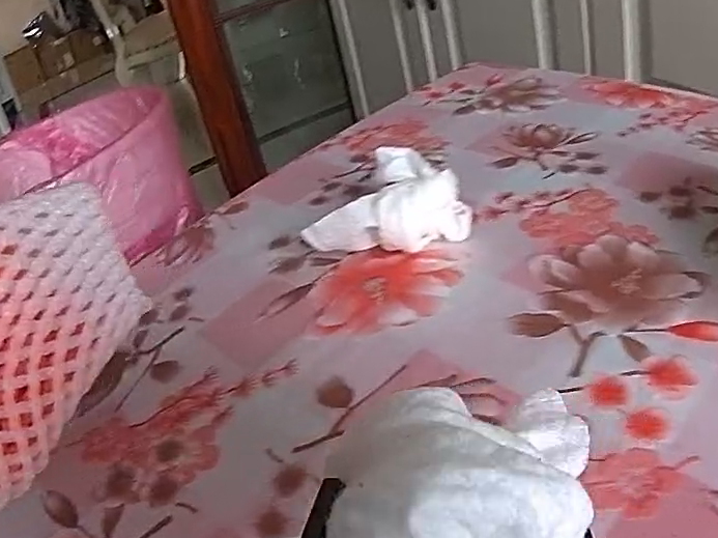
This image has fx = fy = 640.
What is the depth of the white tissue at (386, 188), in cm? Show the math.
Actual size ≈ 5.5 cm
Opposite edges: (386, 248), (387, 147)
Apparent size = √((387 - 386)² + (248 - 147)²) = 101 px
Depth = focal length · actual size / apparent size = 640 · 5.5 / 101 = 34.9 cm
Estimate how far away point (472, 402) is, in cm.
25.4
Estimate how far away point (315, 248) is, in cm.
36.0
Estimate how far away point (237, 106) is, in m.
1.387
